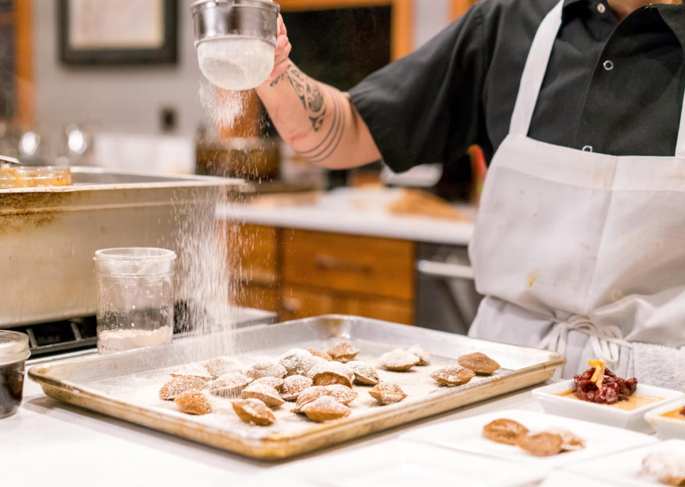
I'd like the distance from the camera to the dusted cookie seen at <325, 410>. (Unit: inches) Roughly is fine.
About 46 inches.
what is distance of the white plate seen at <532, 422> to the camera
(Unit: inches) Roughly is fine.
About 46 inches.
Can I get the width of the glass mason jar seen at <134, 298> (inches)? Roughly is fine.
About 3 inches.
Can u tell how long the dusted cookie seen at <325, 410> is
(Unit: inches) Roughly is fine.
About 2 inches.
How long is the white plate seen at <532, 422> from one end to the other (inches)? Roughly is fine.
About 9 inches.
